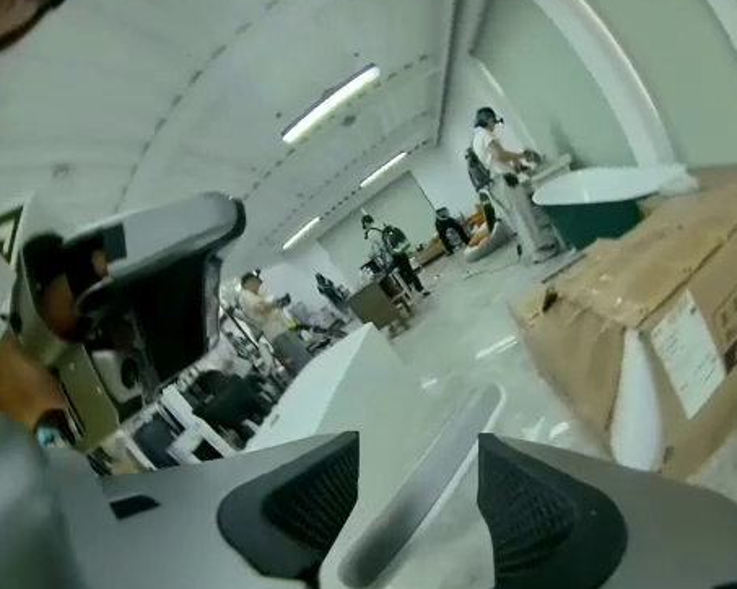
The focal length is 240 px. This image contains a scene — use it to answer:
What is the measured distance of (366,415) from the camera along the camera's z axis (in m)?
1.100

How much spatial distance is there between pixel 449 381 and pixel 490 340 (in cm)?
41.5

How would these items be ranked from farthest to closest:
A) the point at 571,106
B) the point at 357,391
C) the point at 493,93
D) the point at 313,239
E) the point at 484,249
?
the point at 313,239
the point at 484,249
the point at 493,93
the point at 571,106
the point at 357,391

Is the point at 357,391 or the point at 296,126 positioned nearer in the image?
the point at 357,391

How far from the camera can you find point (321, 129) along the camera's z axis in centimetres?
308.6

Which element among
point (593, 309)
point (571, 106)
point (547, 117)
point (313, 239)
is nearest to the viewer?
point (593, 309)

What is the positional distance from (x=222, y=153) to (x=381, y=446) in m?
3.129

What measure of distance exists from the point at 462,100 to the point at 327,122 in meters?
2.016

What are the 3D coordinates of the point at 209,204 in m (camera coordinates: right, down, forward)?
(-0.087, -0.049, 0.124)

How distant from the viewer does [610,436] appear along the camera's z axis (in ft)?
0.899

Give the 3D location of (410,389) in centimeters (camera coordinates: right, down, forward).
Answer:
(27.4, 64.6, 157.3)

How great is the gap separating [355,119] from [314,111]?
66.3 cm

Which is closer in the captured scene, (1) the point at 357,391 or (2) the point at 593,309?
(2) the point at 593,309

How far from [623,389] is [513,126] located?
129.96 inches

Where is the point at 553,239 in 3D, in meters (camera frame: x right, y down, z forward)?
(1.826, -0.593, 2.022)

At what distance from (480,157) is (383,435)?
230.6cm

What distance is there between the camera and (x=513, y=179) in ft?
6.207

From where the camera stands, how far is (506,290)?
6.734 ft

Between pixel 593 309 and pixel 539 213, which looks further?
pixel 539 213

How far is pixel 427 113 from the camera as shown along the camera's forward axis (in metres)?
4.062

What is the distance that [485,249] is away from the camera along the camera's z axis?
3.470 metres

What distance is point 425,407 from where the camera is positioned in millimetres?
1412

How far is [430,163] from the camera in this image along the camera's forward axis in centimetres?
502.7
